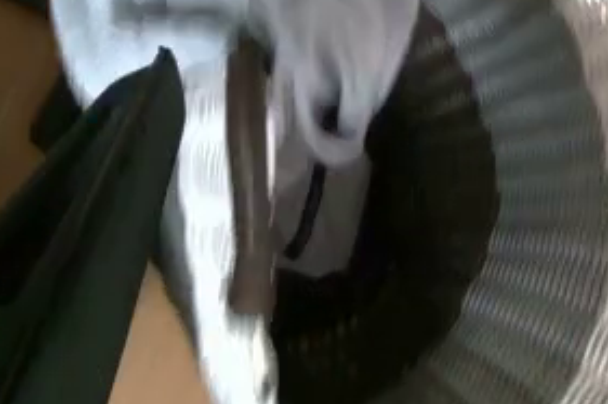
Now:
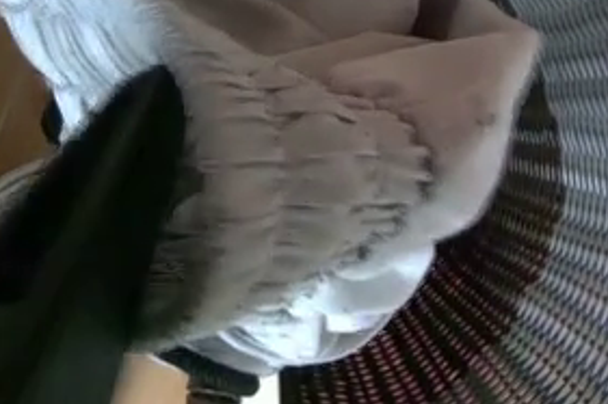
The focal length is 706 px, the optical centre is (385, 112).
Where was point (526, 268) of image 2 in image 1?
[474, 268]
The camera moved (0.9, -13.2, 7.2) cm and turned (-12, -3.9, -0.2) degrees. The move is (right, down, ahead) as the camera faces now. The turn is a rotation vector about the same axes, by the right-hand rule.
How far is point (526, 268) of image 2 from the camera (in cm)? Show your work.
Same point in image 1: (474, 268)
Lens distortion: small
Corrected for the turn = (474, 268) rotated by (12, 3.9, 0.2) degrees = (520, 119)
Parallax in y = 119 − 268 = -149 px
Pixels from centre = 119 − 112 = 7 px
Depth = (focal length × move down − pixels from centre × move ahead) / parallax = (706 × (-13.2) − 7 × 7.2) / (-149) = (-9319.2 − 50.4) / (-149) = -9369.6 / (-149) = 62.9 cm
